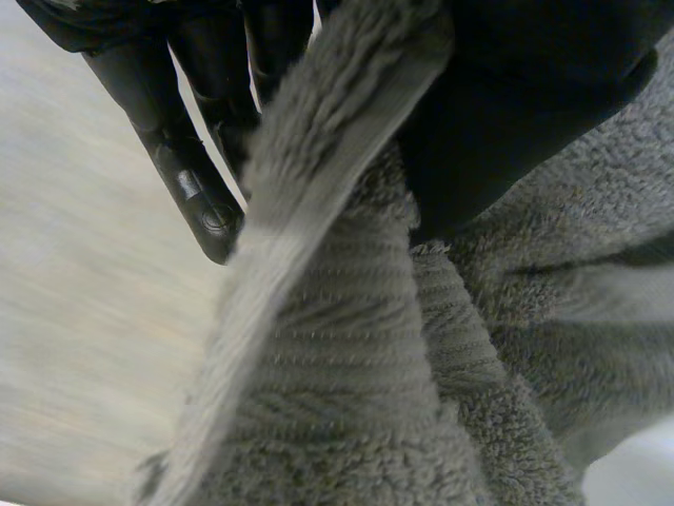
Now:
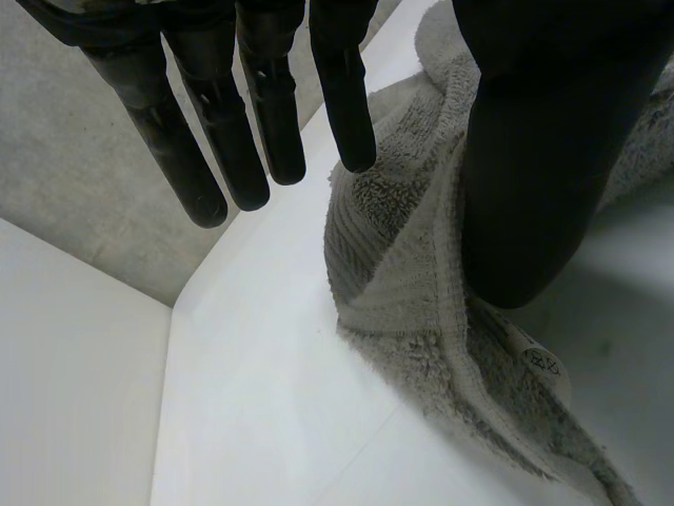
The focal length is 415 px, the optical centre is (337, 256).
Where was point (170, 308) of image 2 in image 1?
out of view
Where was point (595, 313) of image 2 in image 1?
out of view
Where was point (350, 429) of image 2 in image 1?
out of view
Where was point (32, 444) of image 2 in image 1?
out of view
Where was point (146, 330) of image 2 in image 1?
out of view
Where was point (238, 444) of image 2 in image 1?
out of view
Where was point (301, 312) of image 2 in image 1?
out of view
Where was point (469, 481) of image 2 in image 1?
out of view
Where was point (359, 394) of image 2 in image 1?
out of view
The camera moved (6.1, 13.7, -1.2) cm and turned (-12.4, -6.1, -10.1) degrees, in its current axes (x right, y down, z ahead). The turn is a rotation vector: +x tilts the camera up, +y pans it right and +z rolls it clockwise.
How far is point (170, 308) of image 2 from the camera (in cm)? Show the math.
Same point in image 1: out of view, so can't triangulate
Depth ≈ 67.0 cm
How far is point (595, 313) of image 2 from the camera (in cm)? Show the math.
Same point in image 1: out of view, so can't triangulate
Depth ≈ 13.6 cm
